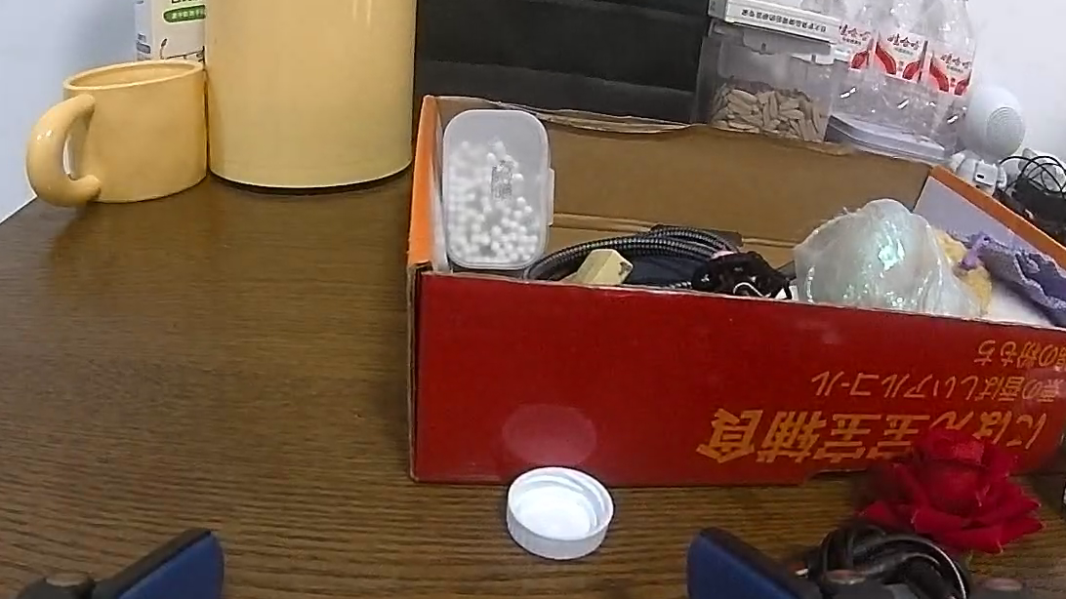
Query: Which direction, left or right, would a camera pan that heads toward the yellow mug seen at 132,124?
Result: Left.
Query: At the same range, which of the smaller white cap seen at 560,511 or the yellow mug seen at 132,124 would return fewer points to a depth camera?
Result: The smaller white cap.
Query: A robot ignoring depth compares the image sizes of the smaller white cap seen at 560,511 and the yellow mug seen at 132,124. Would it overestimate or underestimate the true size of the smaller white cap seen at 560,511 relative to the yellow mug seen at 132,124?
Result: Overestimate.
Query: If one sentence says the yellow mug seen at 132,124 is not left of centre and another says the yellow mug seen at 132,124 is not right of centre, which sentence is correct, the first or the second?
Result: The second.
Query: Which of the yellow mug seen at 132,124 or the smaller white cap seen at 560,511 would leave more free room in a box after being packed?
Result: The smaller white cap.
